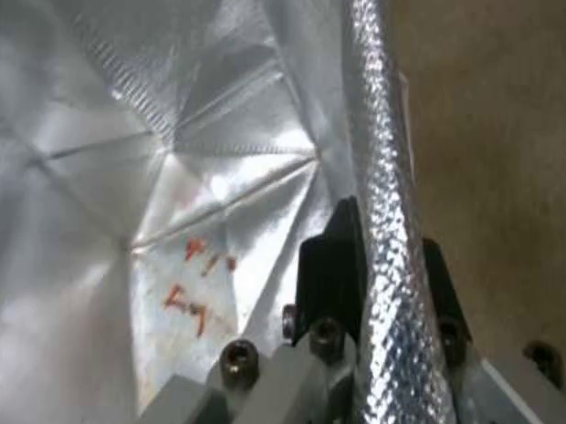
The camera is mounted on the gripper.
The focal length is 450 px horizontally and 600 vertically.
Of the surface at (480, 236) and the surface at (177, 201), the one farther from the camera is the surface at (480, 236).
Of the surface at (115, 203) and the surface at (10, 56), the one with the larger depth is the surface at (115, 203).
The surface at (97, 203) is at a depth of 302 millimetres.
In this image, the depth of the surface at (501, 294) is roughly 532 millimetres.
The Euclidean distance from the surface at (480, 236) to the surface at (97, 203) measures 485 millimetres.
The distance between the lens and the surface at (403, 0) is 907 millimetres.
